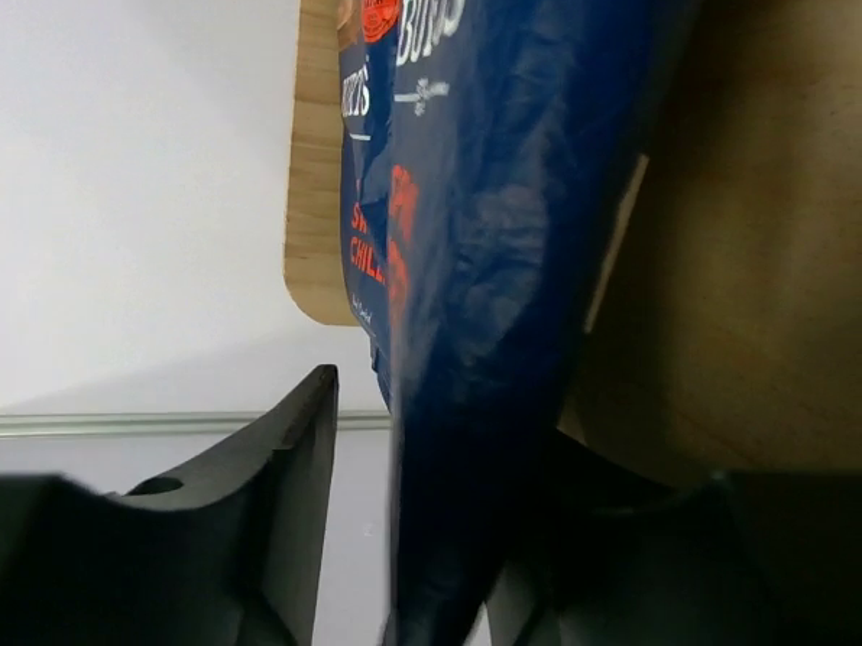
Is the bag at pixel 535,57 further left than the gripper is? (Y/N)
N
